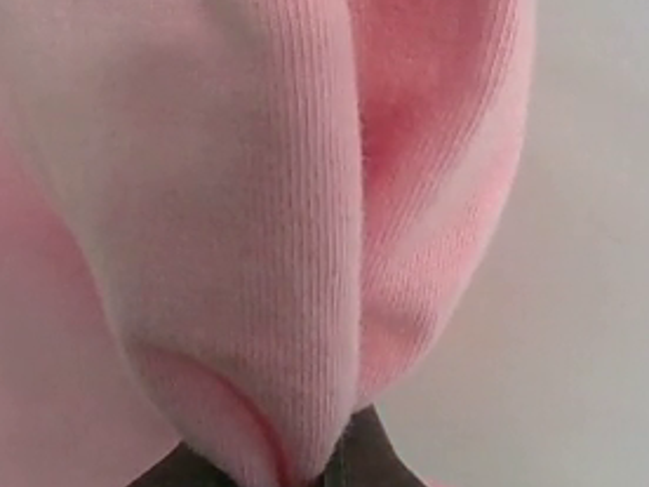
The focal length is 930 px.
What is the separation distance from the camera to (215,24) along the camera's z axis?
4.37 inches

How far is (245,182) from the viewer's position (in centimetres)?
11.0

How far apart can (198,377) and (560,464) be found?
28.1 centimetres

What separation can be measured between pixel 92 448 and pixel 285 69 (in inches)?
4.29

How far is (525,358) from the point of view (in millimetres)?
377

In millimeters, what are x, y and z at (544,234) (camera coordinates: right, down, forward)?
(89, -4, 377)

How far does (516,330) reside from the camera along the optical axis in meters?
0.381

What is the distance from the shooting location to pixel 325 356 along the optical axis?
11.0 cm

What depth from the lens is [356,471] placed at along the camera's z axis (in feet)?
0.325

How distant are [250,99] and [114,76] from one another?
0.087 ft

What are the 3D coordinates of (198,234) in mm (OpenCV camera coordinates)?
(-16, -1, 115)

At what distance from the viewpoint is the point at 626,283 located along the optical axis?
0.354m

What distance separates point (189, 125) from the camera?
116 mm

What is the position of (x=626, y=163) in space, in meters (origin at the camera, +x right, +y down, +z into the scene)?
(0.117, -0.031, 0.358)

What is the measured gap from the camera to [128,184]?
0.125 m
